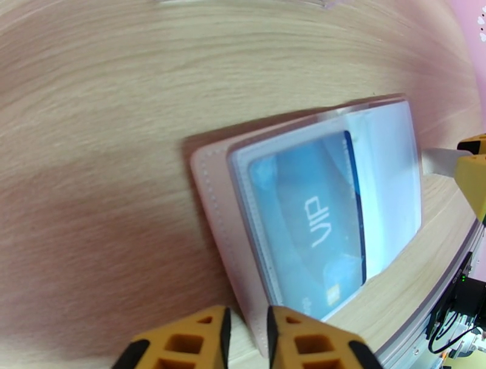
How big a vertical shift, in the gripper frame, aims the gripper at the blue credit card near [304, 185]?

Up: 4.2 cm

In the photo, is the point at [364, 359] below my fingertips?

Yes

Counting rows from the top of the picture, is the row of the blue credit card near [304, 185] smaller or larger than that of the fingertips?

Smaller

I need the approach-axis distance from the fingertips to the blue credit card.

2.8 cm

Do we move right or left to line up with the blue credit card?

Right

